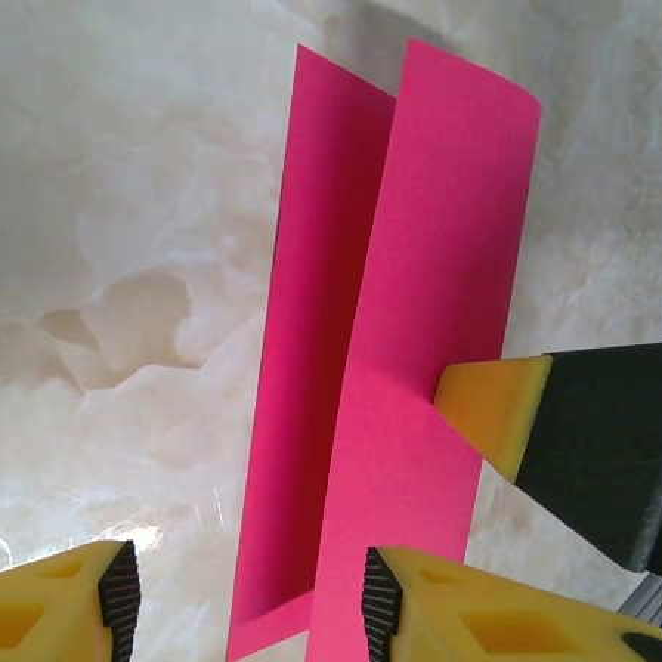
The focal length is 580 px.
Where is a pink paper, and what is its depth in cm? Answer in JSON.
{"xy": [340, 117], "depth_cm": 18.2}
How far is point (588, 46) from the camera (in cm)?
29.7
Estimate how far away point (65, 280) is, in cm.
13.1
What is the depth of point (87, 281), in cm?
13.5
